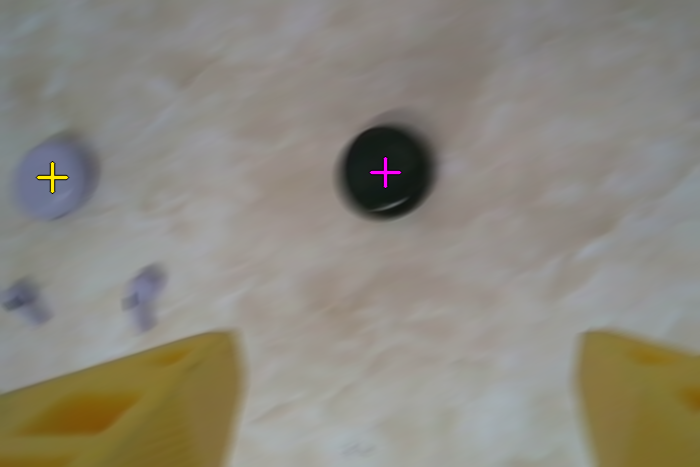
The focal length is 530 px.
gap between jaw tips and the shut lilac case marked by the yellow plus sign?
0.31 m.

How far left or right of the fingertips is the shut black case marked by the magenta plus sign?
Left: 0.01 m.

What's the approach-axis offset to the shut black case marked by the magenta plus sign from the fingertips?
0.17 m.

